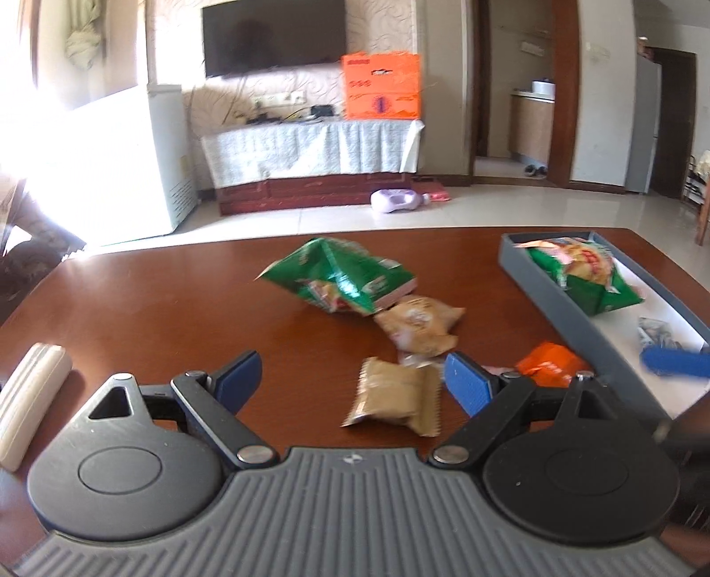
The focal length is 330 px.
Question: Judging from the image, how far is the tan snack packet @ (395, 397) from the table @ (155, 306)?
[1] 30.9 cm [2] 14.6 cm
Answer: [1] 30.9 cm

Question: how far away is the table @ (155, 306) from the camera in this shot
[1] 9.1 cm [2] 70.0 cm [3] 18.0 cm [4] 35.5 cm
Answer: [4] 35.5 cm

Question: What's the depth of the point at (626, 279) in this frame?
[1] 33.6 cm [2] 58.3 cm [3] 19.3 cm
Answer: [1] 33.6 cm

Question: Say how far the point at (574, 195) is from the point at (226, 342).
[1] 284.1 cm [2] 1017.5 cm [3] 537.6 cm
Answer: [1] 284.1 cm

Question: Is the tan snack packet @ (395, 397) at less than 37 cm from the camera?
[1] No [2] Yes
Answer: [2] Yes

